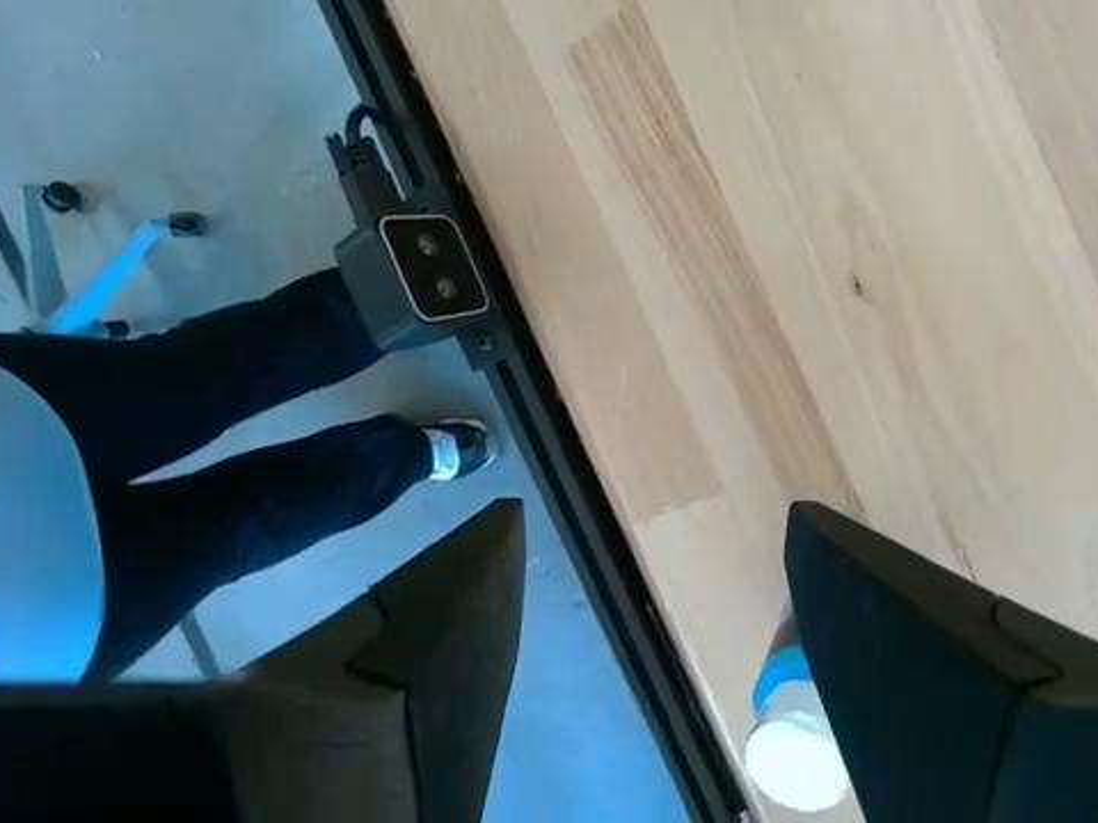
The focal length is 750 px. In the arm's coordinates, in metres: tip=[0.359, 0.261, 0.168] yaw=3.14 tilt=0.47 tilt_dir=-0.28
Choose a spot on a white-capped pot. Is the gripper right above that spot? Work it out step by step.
White-capped pot: pixel (790, 744)
Going straight down, the gripper lands at: (842, 353)
Error right in the picture ~ 0.007 m (as if seen from straight overhead; perspective puts the point's pixel left of the landing spot)
Error up in the picture ~ -0.091 m
Picture right, in the arm's axes = (cos(yaw), sin(yaw)) = (cos(3.14), sin(3.14)) = (-1.000, 0.002)
Picture up, in the arm's axes = (-sin(yaw), cos(yaw)) = (-0.002, -1.000)
Move = error right * picture right + error up * picture up = 0.007 * (-1.000, 0.002) + (-0.091) * (-0.002, -1.000) = (-0.007, 0.091) m
New position = tip + move = (0.359, 0.261) + (-0.007, 0.091) = (0.352, 0.352) m
Length of the move = sqrt((-0.007)**2 + 0.091**2) = 0.091 m
Lined up (within 0.02 m)? 0.091 >= 0.02, so no
